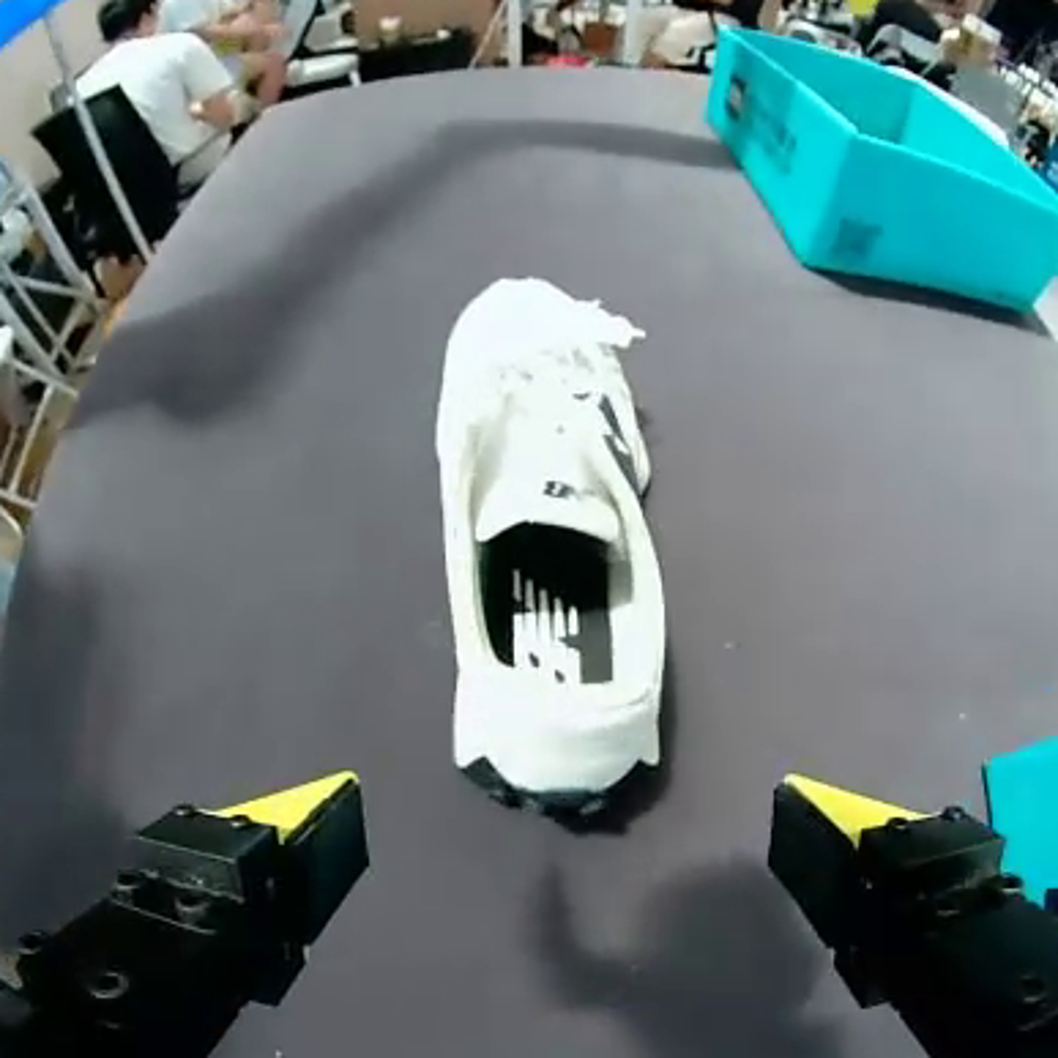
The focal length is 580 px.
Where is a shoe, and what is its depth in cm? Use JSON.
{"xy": [545, 545], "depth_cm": 25.7}
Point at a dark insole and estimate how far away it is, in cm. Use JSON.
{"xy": [545, 602], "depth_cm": 24.8}
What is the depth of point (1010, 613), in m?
0.295
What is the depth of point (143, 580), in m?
0.285
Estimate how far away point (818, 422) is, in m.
0.347
